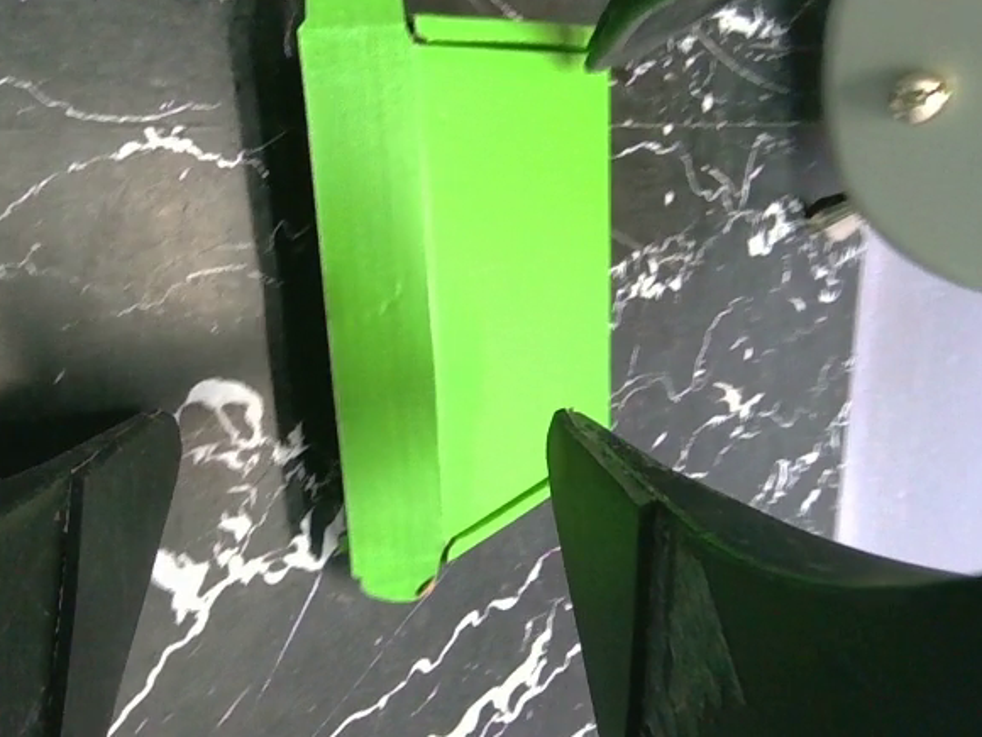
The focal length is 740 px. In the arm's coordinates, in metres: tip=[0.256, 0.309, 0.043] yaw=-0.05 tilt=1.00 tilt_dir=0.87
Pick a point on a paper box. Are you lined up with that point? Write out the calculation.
Paper box: at (474, 314)
Where the gripper would land if it went straight down: (270, 400)
Error right in the image: about 0.038 m
Error up in the image: about 0.020 m
Image right, in the arm's axes = (cos(yaw), sin(yaw)) = (cos(-0.05), sin(-0.05)) = (0.999, -0.050)
Image up, in the arm's axes = (-sin(yaw), cos(yaw)) = (0.050, 0.999)
Move = error right * image right + error up * image up = 0.038 * (0.999, -0.050) + 0.020 * (0.050, 0.999) = (0.039, 0.018) m
Target = tip + move = (0.256, 0.309) + (0.039, 0.018) = (0.295, 0.327) m
Length of the move = sqrt(0.039^2 + 0.018^2) = 0.043 m
Lined up (within 0.02 m)? 0.043 >= 0.02, so no
